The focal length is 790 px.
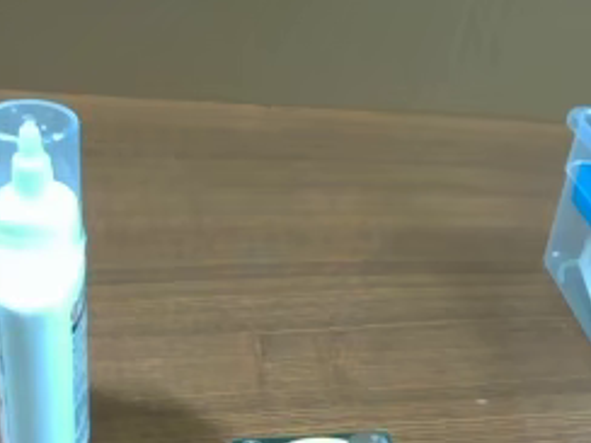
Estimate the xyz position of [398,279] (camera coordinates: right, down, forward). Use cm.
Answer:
(5.9, 3.3, 44.6)

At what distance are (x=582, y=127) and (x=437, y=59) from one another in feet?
0.752

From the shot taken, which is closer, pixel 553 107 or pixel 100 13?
pixel 100 13

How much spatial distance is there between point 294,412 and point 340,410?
0.021 m

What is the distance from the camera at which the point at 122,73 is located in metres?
0.595

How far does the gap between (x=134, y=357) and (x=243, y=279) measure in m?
0.081

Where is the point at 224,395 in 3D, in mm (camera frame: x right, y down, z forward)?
(-31, 77, 355)

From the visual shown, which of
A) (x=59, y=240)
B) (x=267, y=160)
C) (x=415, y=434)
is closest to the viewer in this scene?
(x=59, y=240)

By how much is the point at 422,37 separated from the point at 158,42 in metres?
0.203

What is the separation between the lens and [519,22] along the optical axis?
0.618 metres

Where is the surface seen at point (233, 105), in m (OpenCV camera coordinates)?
(-0.046, -0.091, 0.617)

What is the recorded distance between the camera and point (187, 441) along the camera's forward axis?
1.084 ft

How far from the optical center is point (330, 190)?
52.4 centimetres

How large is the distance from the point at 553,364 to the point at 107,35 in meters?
0.383

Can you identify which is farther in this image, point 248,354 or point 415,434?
point 248,354

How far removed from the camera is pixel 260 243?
46.0cm

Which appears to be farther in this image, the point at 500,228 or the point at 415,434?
the point at 500,228

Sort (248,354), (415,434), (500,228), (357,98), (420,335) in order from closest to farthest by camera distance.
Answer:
1. (415,434)
2. (248,354)
3. (420,335)
4. (500,228)
5. (357,98)

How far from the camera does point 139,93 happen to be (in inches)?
23.81

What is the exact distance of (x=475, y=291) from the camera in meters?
0.446

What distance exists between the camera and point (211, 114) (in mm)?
599

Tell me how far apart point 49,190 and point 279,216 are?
251 mm

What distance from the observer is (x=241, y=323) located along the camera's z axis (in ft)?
1.309
